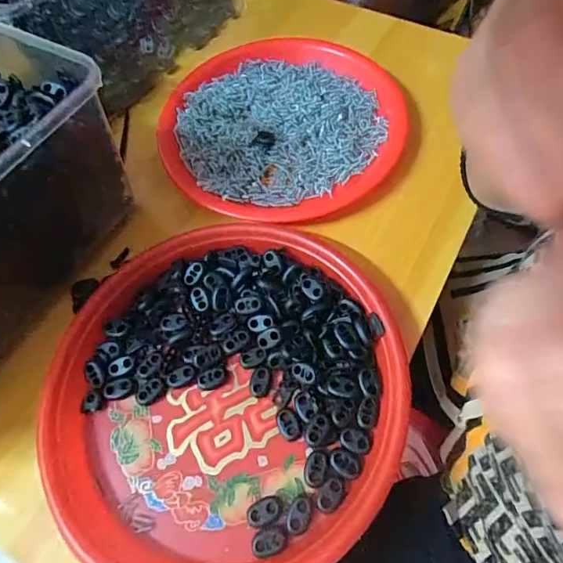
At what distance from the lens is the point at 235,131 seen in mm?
421

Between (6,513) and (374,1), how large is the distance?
3.806 ft

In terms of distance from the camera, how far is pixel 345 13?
556mm

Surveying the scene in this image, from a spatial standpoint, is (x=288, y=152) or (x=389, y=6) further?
(x=389, y=6)

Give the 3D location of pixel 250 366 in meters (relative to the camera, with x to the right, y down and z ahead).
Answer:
(-0.022, 0.060, 0.340)

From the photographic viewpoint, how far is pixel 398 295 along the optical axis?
1.182 feet

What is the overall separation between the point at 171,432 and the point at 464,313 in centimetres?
26.7

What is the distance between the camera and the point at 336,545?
0.895 ft

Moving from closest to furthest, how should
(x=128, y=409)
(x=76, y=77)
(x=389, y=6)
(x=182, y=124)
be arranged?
(x=76, y=77), (x=128, y=409), (x=182, y=124), (x=389, y=6)

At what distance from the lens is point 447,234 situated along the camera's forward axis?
37.6cm

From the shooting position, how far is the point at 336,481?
303 millimetres

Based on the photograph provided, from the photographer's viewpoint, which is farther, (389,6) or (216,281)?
(389,6)

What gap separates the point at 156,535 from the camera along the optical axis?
310 millimetres

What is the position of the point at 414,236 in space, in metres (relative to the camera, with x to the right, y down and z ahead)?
(0.114, -0.040, 0.377)

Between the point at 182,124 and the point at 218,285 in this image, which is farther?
the point at 182,124

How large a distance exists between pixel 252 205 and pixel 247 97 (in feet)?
0.431

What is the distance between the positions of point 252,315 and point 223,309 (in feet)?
0.074

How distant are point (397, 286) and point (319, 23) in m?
0.405

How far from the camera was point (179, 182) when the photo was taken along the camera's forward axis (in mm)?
396

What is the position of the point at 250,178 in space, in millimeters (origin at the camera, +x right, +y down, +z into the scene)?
(-28, -95, 408)

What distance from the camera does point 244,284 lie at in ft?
1.147

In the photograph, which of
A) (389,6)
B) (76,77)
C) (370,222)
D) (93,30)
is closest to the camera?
(76,77)

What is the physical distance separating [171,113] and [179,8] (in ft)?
0.601
